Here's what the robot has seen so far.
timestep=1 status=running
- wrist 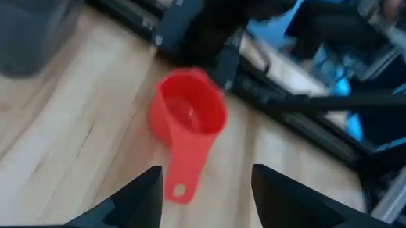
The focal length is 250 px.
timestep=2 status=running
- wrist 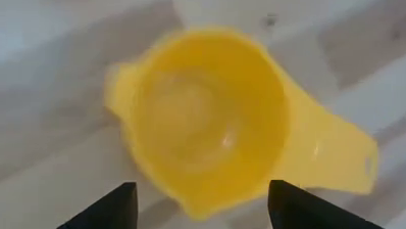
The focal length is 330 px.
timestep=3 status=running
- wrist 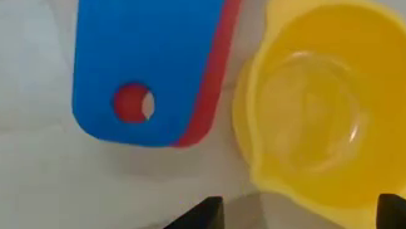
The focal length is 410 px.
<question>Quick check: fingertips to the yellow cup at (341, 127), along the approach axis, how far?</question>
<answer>6.2 centimeters</answer>
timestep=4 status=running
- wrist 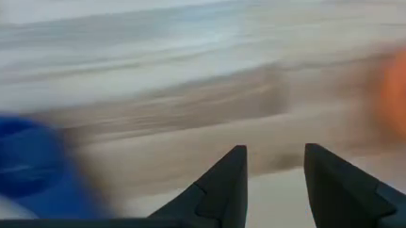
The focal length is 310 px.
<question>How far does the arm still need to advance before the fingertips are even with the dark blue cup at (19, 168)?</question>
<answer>6.0 centimeters</answer>
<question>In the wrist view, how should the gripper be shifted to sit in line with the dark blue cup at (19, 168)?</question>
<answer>14.8 centimeters to the left and 4.2 centimeters down</answer>
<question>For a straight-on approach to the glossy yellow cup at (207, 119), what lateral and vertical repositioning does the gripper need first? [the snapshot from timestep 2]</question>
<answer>0.7 centimeters to the right and 0.8 centimeters up</answer>
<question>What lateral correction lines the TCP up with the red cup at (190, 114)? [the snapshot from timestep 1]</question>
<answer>0.4 centimeters to the left</answer>
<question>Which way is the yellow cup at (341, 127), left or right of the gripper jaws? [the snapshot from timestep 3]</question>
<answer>right</answer>
